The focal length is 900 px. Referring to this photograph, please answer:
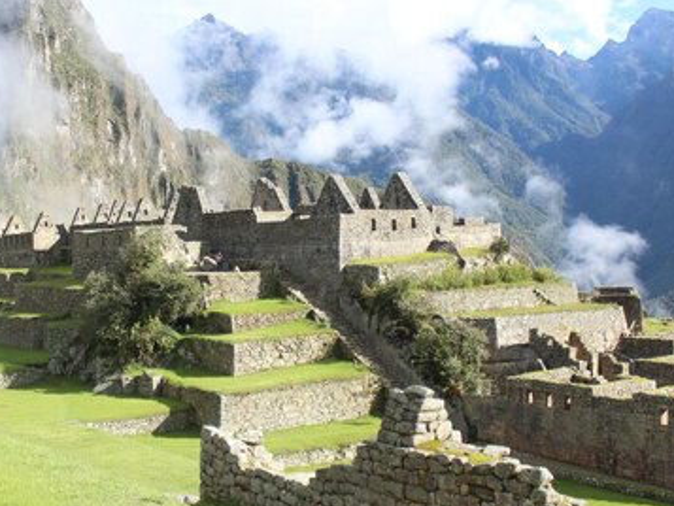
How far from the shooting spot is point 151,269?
27.9 meters

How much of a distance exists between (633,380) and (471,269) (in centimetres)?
845

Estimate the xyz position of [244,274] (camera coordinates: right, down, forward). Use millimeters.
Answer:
(-3083, 725, 29974)

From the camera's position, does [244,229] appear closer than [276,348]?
No

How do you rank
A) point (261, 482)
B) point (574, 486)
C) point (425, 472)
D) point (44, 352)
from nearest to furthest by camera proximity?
point (425, 472)
point (261, 482)
point (574, 486)
point (44, 352)

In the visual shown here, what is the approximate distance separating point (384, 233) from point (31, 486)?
21.0 meters

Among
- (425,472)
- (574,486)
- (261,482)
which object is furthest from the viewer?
(574,486)

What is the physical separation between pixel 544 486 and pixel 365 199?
97.4 feet

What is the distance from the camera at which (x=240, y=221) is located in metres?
33.3

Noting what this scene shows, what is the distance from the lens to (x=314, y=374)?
2523cm

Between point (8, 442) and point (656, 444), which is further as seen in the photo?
point (656, 444)

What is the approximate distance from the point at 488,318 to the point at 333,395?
5615 millimetres

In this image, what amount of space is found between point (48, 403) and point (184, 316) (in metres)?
5.26

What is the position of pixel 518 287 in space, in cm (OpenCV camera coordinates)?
(596, 117, 3030)

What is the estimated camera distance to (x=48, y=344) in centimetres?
3109

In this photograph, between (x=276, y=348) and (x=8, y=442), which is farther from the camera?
(x=276, y=348)

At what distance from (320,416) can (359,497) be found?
49.6ft

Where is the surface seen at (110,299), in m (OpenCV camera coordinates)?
(-7.08, 1.44, 27.84)

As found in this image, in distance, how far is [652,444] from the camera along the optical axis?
20502 mm

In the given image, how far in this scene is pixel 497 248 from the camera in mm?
33350

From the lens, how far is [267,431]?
75.4ft

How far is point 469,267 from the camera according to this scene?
1202 inches

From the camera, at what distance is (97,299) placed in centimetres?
2829
